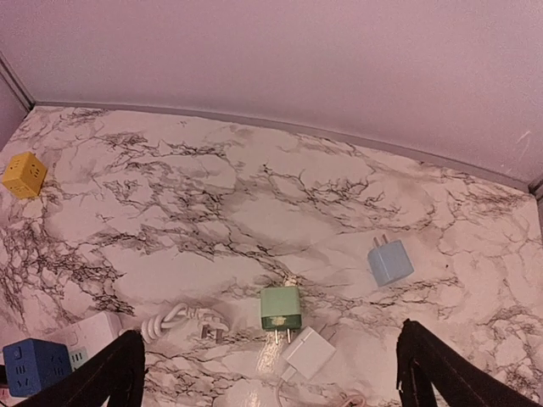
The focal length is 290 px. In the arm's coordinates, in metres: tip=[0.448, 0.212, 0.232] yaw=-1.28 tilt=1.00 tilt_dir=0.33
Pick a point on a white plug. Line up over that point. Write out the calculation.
White plug: at (308, 353)
Going straight down, the gripper lands at: (277, 358)
Offset right in the image ~ 0.032 m
Offset up in the image ~ 0.004 m
Image right, in the arm's axes = (cos(yaw), sin(yaw)) = (cos(-1.28), sin(-1.28)) = (0.287, -0.958)
Image up, in the arm's axes = (-sin(yaw), cos(yaw)) = (0.958, 0.287)
Move = offset right * image right + offset up * image up = 0.032 * (0.287, -0.958) + 0.004 * (0.958, 0.287) = (0.013, -0.030) m
Goal = tip + move = (0.448, 0.212) + (0.013, -0.030) = (0.461, 0.182) m
Length of the move = sqrt(0.013**2 + (-0.030)**2) = 0.033 m
Lined up before moving (within 0.02 m)? 0.033 >= 0.02, so no
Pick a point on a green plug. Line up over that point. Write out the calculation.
Green plug: at (281, 309)
Going straight down, the gripper lands at: (277, 358)
Offset right in the image ~ 0.005 m
Offset up in the image ~ 0.050 m
Image right, in the arm's axes = (cos(yaw), sin(yaw)) = (cos(-1.28), sin(-1.28)) = (0.287, -0.958)
Image up, in the arm's axes = (-sin(yaw), cos(yaw)) = (0.958, 0.287)
Move = offset right * image right + offset up * image up = 0.005 * (0.287, -0.958) + 0.050 * (0.958, 0.287) = (0.049, 0.010) m
Goal = tip + move = (0.448, 0.212) + (0.049, 0.010) = (0.497, 0.222) m
Length of the move = sqrt(0.049**2 + 0.010**2) = 0.050 m
Lined up before moving (within 0.02 m)? 0.050 >= 0.02, so no
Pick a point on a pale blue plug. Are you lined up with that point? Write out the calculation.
Pale blue plug: at (390, 261)
Going straight down, the gripper lands at: (277, 358)
Offset right in the image ~ 0.130 m
Offset up in the image ~ 0.095 m
Image right, in the arm's axes = (cos(yaw), sin(yaw)) = (cos(-1.28), sin(-1.28)) = (0.287, -0.958)
Image up, in the arm's axes = (-sin(yaw), cos(yaw)) = (0.958, 0.287)
Move = offset right * image right + offset up * image up = 0.130 * (0.287, -0.958) + 0.095 * (0.958, 0.287) = (0.128, -0.097) m
Goal = tip + move = (0.448, 0.212) + (0.128, -0.097) = (0.576, 0.115) m
Length of the move = sqrt(0.128**2 + (-0.097)**2) = 0.161 m
Lined up (within 0.02 m)? 0.161 >= 0.02, so no
